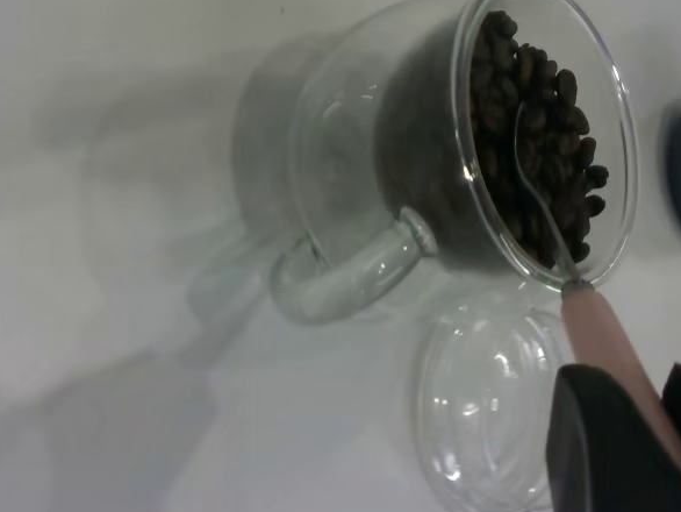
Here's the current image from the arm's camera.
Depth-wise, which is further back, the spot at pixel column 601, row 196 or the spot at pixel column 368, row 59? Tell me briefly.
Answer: The more distant is the spot at pixel column 368, row 59.
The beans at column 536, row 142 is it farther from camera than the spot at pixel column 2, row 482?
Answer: Yes.
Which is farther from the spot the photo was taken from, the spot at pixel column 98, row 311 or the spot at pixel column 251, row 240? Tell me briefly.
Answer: The spot at pixel column 251, row 240.
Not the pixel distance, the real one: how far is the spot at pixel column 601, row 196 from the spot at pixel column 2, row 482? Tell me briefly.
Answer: Approximately 0.184 m.
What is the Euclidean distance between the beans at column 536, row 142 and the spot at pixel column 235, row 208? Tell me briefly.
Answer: Around 0.092 m, point to point.
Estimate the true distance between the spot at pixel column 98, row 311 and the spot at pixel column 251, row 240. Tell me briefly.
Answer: Around 0.053 m.
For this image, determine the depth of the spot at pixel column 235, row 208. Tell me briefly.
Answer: The camera is 0.222 m from the spot at pixel column 235, row 208.
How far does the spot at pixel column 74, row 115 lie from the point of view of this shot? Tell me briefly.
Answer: 0.193 m.
